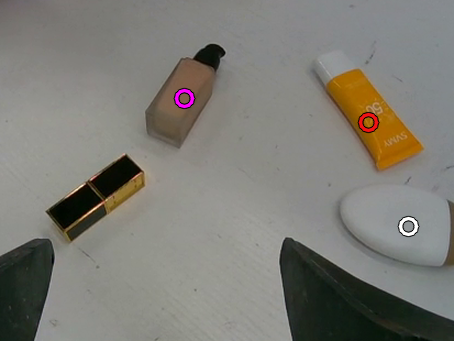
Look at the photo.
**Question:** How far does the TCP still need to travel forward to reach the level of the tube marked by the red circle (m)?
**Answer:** 0.20 metres

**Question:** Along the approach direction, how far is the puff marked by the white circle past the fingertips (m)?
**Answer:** 0.10 metres

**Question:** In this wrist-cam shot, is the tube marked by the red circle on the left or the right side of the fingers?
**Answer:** right

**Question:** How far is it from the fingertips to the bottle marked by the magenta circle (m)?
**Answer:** 0.22 metres

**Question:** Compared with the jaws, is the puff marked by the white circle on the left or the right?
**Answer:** right

